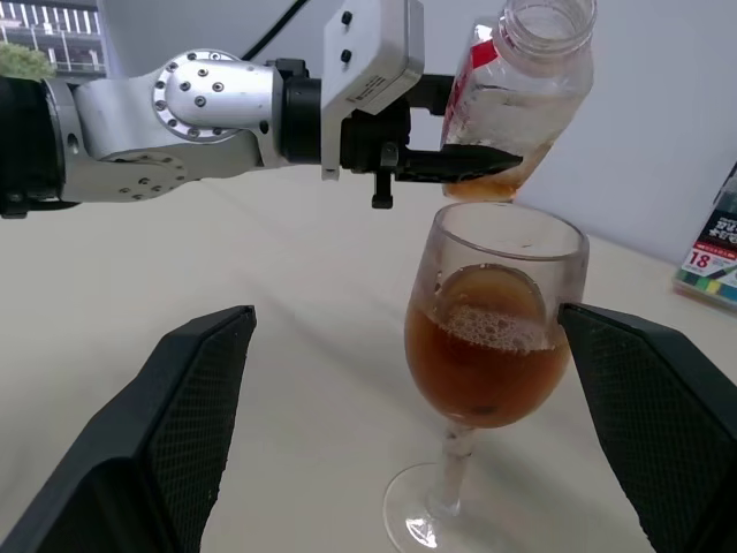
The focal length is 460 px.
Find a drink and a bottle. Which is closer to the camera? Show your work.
Drink: pixel (487, 360), depth: about 17.3 cm
Bottle: pixel (523, 83), depth: about 20.2 cm
Depths: 17.3 < 20.2
Closer: drink
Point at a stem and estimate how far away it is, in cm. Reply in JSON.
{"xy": [443, 501], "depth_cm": 26.3}
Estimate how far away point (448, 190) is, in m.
0.287
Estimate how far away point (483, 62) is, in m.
0.203
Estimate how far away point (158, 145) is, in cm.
23.2
